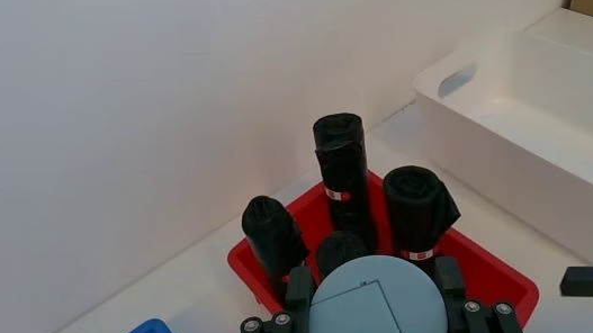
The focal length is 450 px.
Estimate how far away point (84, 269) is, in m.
0.451
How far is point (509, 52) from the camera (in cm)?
61.6
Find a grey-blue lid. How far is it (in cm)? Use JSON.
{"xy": [378, 315], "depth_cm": 16.1}
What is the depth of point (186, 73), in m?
0.428
